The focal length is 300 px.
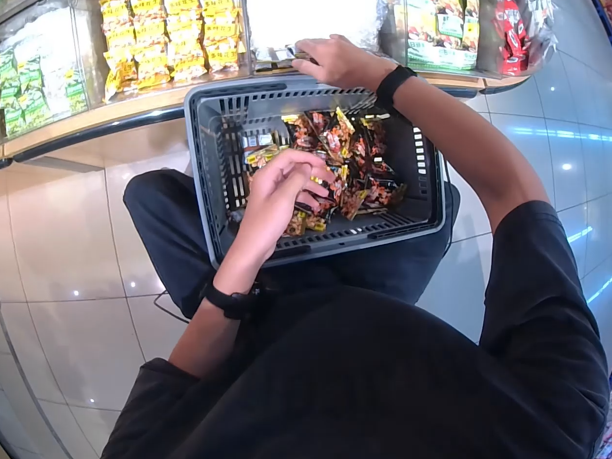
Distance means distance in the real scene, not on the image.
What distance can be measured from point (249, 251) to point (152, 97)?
37.8 centimetres

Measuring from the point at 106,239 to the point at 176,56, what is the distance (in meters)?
0.835

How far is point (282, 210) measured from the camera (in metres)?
0.335

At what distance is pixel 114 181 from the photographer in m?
0.955

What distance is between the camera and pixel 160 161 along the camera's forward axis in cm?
95.3

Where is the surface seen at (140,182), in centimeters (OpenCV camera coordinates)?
(-32.3, -9.0, 52.1)

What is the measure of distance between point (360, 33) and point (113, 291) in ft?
4.072

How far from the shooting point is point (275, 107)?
2.215 ft

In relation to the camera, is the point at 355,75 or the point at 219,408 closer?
the point at 219,408

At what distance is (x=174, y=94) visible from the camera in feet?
1.591

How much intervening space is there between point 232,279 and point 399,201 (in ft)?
1.617

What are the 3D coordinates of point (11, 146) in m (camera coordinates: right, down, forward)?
(-0.674, -0.184, 0.417)

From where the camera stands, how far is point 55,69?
1.299 feet

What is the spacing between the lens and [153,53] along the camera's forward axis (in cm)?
45.8

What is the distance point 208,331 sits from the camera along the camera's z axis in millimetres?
351

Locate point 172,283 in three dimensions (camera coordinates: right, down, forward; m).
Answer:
(-0.242, 0.102, 0.504)

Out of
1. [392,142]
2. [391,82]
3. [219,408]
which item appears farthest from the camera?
[392,142]

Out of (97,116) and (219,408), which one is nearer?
(219,408)

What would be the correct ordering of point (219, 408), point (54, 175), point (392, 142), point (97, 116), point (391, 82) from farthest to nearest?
point (54, 175) > point (392, 142) > point (97, 116) > point (391, 82) > point (219, 408)

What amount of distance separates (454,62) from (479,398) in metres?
0.679

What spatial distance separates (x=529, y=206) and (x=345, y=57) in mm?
319

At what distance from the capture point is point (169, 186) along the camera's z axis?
0.532m

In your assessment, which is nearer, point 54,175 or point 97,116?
point 97,116
